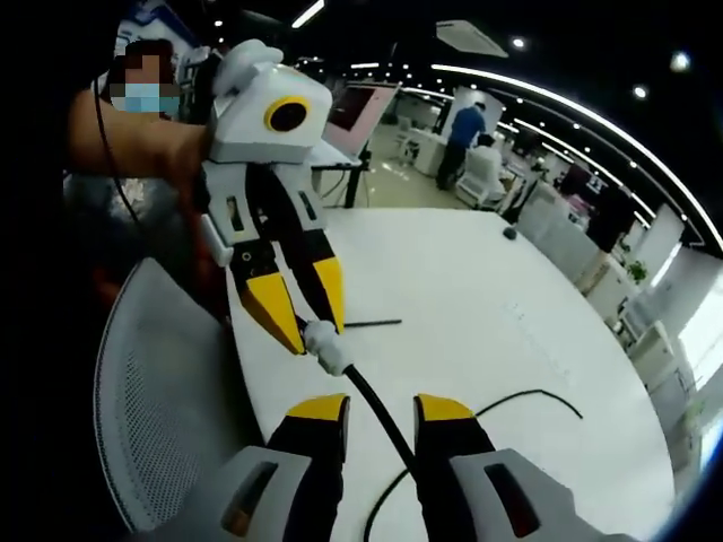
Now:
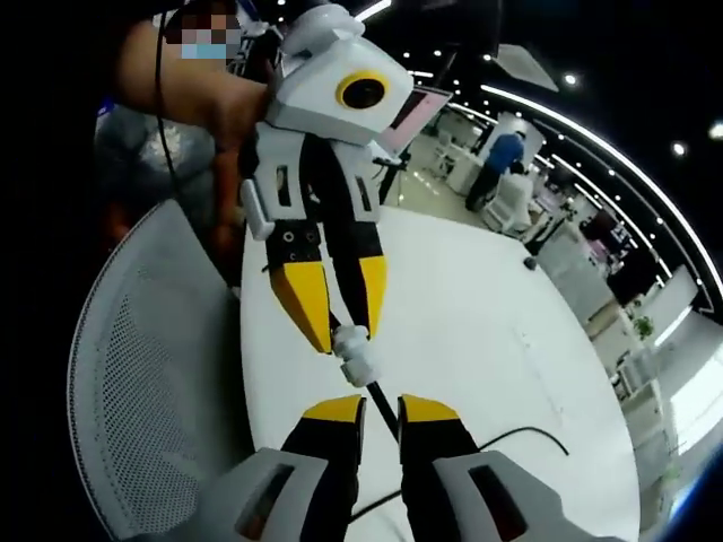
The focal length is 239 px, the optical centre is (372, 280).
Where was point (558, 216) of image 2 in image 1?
[531, 178]
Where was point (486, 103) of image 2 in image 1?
[439, 81]
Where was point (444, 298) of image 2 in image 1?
[427, 287]
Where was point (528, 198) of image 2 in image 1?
[497, 167]
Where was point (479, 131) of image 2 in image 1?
[437, 110]
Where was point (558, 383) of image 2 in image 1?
[558, 345]
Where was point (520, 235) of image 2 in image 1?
[496, 205]
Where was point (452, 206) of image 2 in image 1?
[424, 188]
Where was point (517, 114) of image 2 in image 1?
[472, 86]
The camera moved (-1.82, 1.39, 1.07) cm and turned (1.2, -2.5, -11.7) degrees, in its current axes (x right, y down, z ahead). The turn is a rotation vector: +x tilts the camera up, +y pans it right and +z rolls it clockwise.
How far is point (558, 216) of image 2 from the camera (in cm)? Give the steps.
Match in image 1: (531, 178)
Lens distortion: too large to triangulate
Estimated depth ≈ 175.4 cm
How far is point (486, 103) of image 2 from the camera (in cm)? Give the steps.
Match in image 1: (439, 81)
Lens distortion: too large to triangulate
Estimated depth ≈ 412.9 cm
